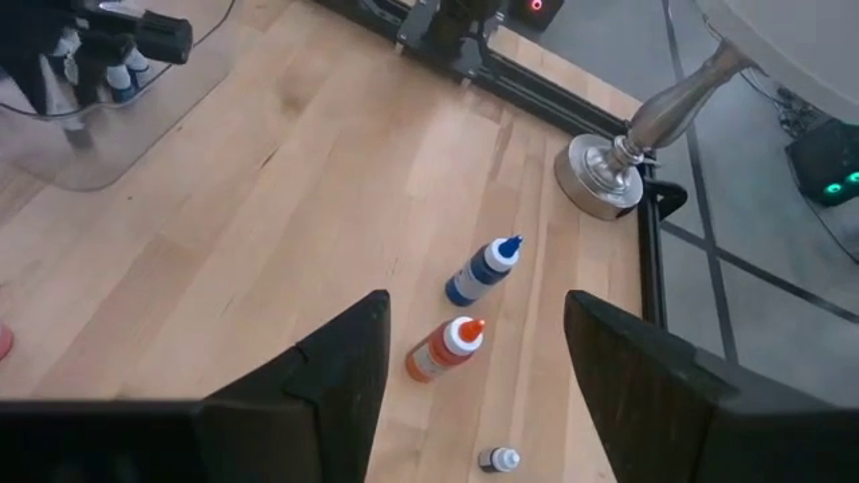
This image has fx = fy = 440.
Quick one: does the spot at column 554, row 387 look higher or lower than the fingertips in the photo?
lower
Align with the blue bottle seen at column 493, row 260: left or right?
right
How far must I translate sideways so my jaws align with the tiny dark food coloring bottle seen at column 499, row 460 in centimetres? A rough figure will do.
right: 5
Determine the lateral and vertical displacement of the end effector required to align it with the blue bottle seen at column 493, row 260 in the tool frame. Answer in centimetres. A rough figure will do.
right: 5; down: 10
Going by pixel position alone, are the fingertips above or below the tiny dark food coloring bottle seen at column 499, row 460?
above
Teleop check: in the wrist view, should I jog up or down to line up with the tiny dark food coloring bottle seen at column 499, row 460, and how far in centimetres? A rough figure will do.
down: 24
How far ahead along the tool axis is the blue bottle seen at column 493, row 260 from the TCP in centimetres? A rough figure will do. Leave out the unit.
26
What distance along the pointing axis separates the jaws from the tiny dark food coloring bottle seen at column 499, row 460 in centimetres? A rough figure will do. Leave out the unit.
17
